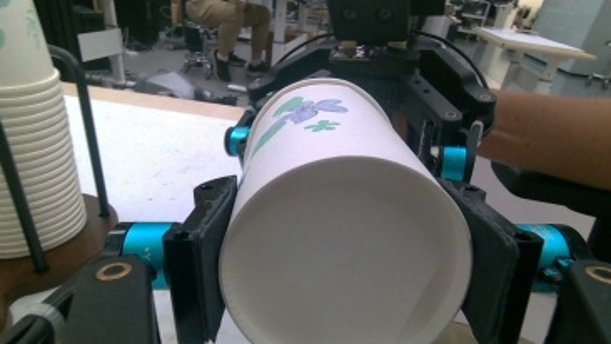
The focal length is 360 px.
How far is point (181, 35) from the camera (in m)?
3.800
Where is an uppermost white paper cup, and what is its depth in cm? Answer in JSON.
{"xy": [344, 261], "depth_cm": 7.9}
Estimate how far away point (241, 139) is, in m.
0.183
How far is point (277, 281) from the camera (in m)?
0.080
